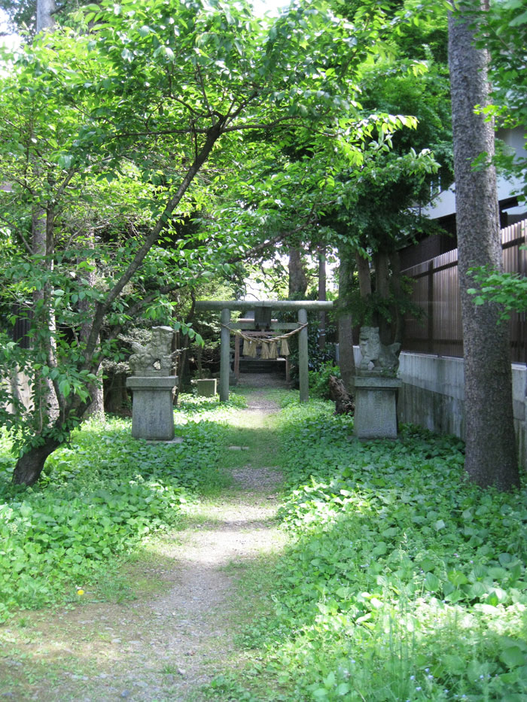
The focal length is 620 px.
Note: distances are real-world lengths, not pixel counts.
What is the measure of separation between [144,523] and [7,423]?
172cm

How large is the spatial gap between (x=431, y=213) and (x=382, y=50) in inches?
531

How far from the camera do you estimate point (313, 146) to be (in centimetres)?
788

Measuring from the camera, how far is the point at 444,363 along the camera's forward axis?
32.6 feet

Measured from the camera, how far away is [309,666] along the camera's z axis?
3318 millimetres

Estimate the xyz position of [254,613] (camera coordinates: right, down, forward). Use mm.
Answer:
(-59, 1803, 4230)

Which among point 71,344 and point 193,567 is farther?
point 71,344

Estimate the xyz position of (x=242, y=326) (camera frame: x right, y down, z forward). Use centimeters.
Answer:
(-72, -81, 2069)

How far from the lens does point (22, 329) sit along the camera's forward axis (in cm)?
1227

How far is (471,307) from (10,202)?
5605 mm

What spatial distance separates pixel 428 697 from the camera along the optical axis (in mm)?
2807

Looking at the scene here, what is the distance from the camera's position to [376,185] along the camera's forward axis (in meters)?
9.49

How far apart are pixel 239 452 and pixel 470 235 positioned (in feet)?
17.6

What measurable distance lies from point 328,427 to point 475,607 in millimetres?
8092

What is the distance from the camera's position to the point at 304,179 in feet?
26.1

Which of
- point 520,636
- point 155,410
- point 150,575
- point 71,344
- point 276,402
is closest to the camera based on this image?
point 520,636

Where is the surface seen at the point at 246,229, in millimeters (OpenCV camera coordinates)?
(-243, -1737, 8836)

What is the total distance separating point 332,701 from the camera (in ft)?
9.69

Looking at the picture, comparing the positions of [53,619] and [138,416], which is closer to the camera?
[53,619]

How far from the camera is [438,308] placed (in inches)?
425

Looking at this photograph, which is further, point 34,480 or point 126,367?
point 126,367

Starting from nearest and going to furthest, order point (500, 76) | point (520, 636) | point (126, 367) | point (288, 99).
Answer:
point (520, 636) < point (500, 76) < point (288, 99) < point (126, 367)

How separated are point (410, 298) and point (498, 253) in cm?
583
